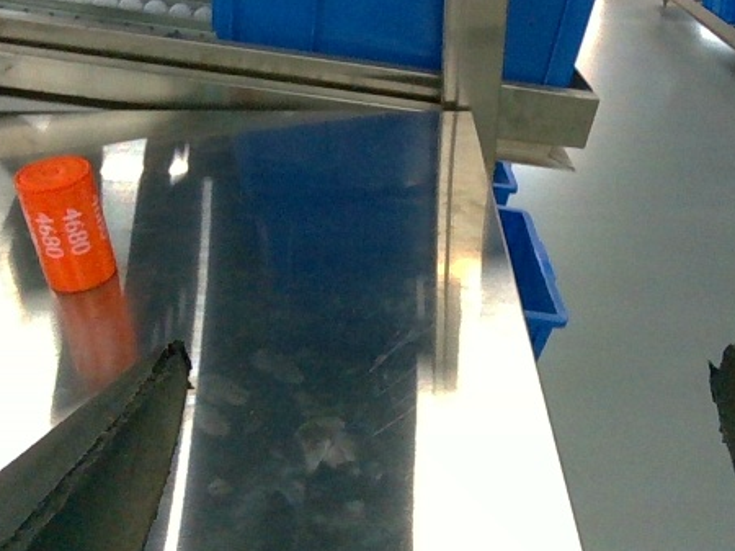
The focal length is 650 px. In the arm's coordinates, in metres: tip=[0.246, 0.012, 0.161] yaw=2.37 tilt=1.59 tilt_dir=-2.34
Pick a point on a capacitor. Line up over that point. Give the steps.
Capacitor: pixel (64, 224)
Going straight down, the gripper lands: below the picture
Gap right in the picture ≈ -0.222 m
Gap up in the picture ≈ 0.283 m
Picture right, in the arm's axes = (cos(yaw), sin(yaw)) = (cos(2.37), sin(2.37)) = (-0.717, 0.697)
Picture up, in the arm's axes = (-sin(yaw), cos(yaw)) = (-0.697, -0.717)
Move = gap right × picture right + gap up × picture up = -0.222 × (-0.717, 0.697) + 0.283 × (-0.697, -0.717) = (-0.038, -0.358) m
Target = tip + move = (0.246, 0.012) + (-0.038, -0.358) = (0.208, -0.346) m
Distance to move = √((-0.038)² + (-0.358)²) = 0.360 m
Lined up to begin with (within 0.02 m)? 0.360 ≥ 0.02, so no
